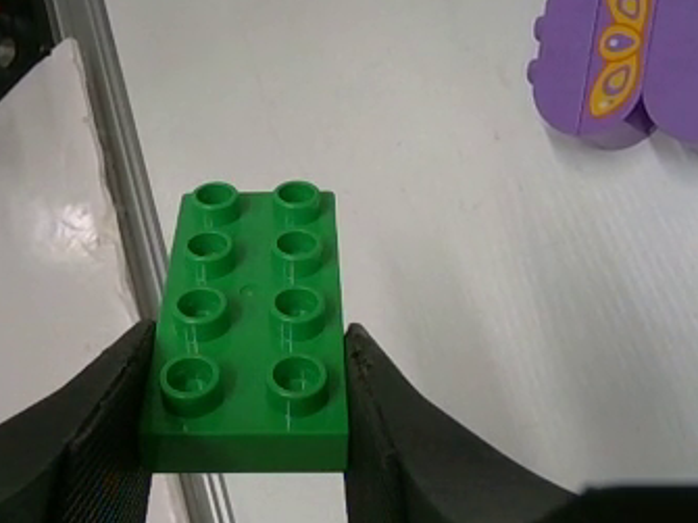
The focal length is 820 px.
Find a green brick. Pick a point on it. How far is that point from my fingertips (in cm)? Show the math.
Where the fingertips would meet: at (251, 343), depth ≈ 14.9 cm
Green brick: at (246, 394), depth ≈ 12.4 cm
Forward = object depth − fingertip depth = 12.4 − 14.9 = -2.5 cm
Right of the fingertips ≈ 0.0 cm
Down from the fingertips ≈ 0.5 cm
Straight-line distance = √(forward² + right² + down²) = √((-2.5)² + 0.0² + 0.5²) = 2.5 cm
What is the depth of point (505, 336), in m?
0.326
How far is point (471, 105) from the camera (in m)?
0.342
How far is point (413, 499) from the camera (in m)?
0.075
